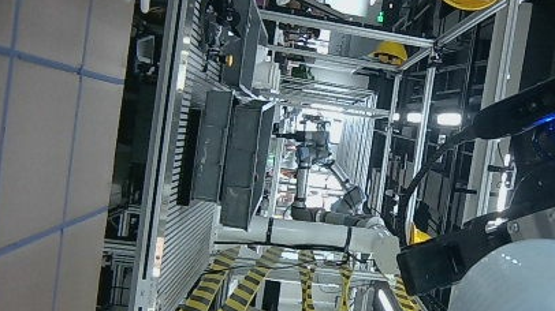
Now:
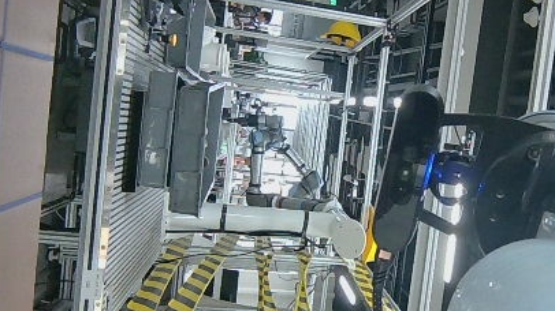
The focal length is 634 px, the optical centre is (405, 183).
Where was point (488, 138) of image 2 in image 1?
moved
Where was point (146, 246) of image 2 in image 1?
[196, 256]
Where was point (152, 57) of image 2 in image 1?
[209, 77]
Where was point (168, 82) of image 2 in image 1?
[224, 101]
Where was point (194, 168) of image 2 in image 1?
[245, 184]
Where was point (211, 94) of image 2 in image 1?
[263, 113]
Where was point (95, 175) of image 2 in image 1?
[153, 188]
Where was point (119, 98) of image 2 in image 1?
[178, 116]
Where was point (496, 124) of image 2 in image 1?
moved
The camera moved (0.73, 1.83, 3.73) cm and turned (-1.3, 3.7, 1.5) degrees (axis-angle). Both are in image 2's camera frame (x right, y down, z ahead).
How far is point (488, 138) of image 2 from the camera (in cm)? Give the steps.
In image 1: it moved, so can't triangulate
Estimated depth ≈ 32.7 cm
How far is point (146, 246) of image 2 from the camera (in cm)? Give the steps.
In image 1: (196, 256)
Lens distortion: small
Corrected for the turn = (196, 256) rotated by (1.3, -3.7, -1.5) degrees = (152, 249)
Disparity in x = 152 − 146 = 6 px, too small to triangulate
Estimated depth ≈ 237.0 cm
